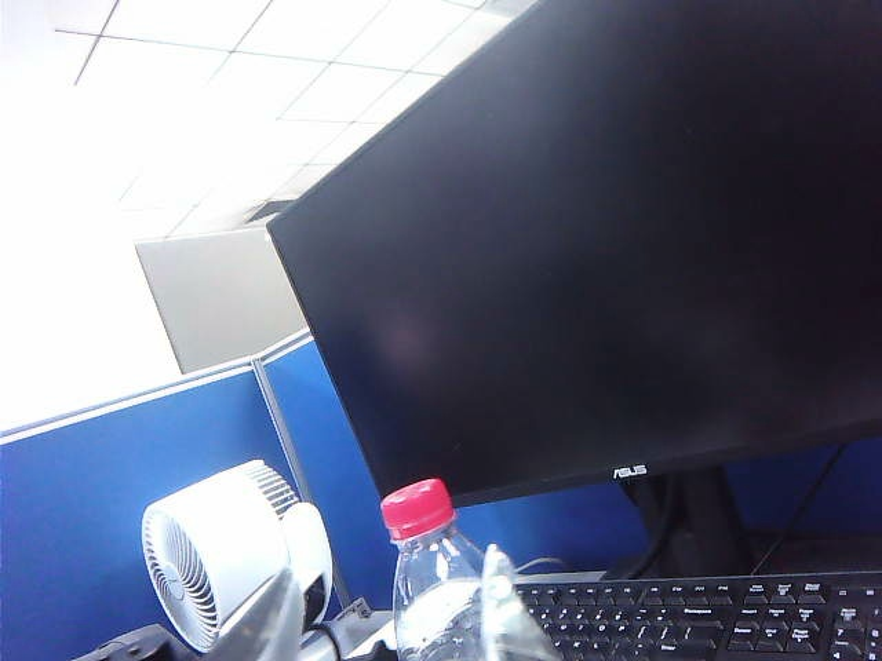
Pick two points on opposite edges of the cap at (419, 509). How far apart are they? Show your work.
Actual size ≈ 3.0 cm
Edge pixels: (385, 522), (451, 498)
Size in pixels = √((451 - 385)² + (522 - 498)²) = 70 px
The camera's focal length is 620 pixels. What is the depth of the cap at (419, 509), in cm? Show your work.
Distance from the camera = focal length × actual size / size in pixels = 620 × 3.0 / 70 = 26.6 cm
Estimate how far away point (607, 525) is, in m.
0.676
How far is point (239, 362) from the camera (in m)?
1.005
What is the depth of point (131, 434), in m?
0.860
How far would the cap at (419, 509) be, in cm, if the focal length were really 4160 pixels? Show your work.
Distance from the camera = focal length × actual size / size in pixels = 4160 × 3.0 / 70 = 178.3 cm
